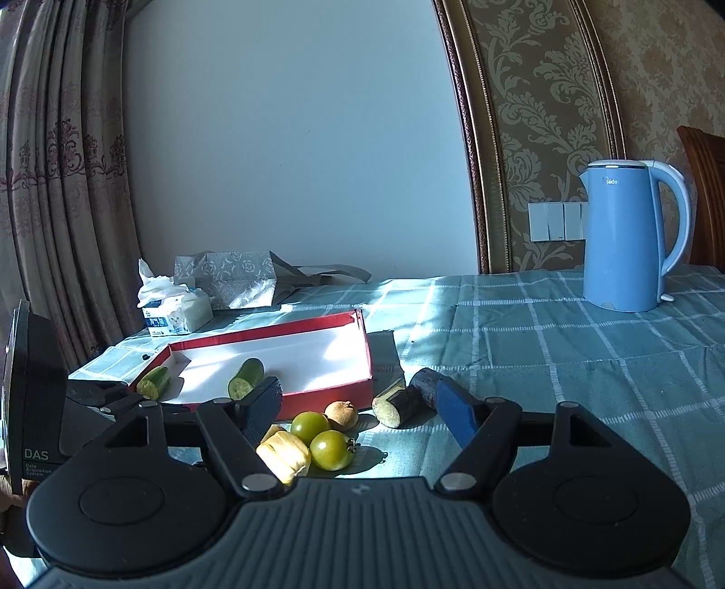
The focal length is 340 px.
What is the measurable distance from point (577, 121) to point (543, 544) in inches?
33.75

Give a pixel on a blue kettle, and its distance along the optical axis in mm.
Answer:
[627,236], 385 mm

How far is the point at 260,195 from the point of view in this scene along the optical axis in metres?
0.971

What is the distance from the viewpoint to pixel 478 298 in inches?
22.35

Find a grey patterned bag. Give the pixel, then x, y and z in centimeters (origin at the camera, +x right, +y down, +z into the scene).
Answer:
(236, 276), at (-26.9, -5.6, 70.8)

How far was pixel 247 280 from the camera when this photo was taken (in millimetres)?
703

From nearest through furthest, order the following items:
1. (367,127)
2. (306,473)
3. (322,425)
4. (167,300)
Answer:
1. (306,473)
2. (322,425)
3. (167,300)
4. (367,127)

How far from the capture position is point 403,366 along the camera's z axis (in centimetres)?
39.7

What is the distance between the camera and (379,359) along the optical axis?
42.3cm

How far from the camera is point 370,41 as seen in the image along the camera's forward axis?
712mm

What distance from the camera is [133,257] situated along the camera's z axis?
1.163m

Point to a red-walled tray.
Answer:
(364, 364)

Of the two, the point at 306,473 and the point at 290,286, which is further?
the point at 290,286

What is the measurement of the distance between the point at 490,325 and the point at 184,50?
4.377ft

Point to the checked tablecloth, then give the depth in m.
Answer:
(566, 354), 0.348 m

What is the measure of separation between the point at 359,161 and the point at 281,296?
0.418m

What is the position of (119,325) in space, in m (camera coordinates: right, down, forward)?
(-0.909, 0.087, 1.055)

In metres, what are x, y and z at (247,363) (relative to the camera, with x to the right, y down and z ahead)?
(-0.138, 0.076, 0.398)

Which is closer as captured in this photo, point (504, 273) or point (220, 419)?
point (220, 419)

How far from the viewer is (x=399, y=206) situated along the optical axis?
85.4cm

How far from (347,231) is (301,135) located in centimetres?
31.1

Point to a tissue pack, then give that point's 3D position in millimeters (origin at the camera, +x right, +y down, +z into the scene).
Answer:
(174, 308), at (-372, 13, 614)
